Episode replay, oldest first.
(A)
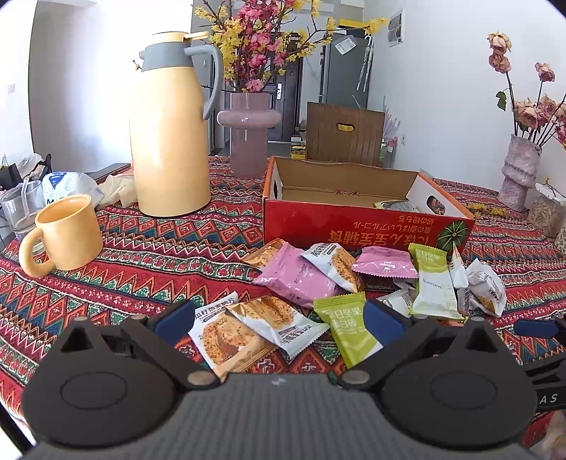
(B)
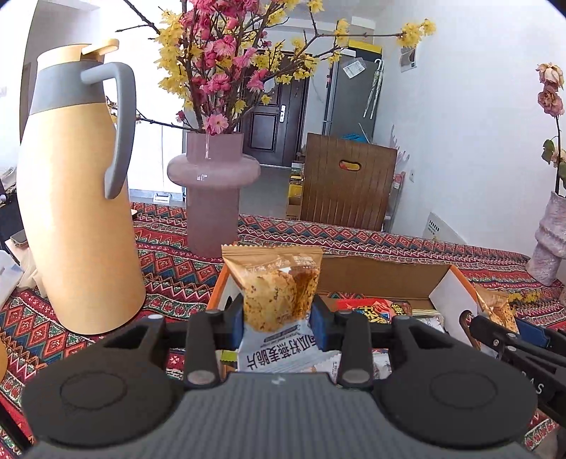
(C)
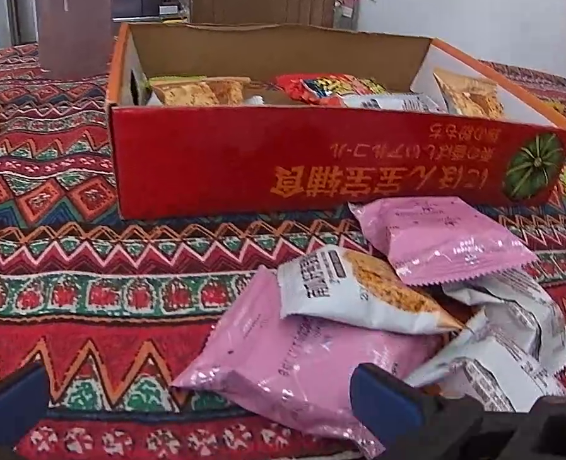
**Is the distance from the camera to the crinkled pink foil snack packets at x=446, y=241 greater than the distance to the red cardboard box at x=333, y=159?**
Nope.

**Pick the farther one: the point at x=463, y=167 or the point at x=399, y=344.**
The point at x=463, y=167.

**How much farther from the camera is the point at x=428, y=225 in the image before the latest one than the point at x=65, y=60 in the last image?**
37.3 in.

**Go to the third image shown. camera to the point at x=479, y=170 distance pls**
11.6 in.

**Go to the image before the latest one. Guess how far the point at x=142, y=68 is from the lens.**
82.8 in.

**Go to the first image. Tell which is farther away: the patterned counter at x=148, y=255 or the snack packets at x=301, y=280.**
The patterned counter.

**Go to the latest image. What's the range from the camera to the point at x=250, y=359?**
6.4 in.

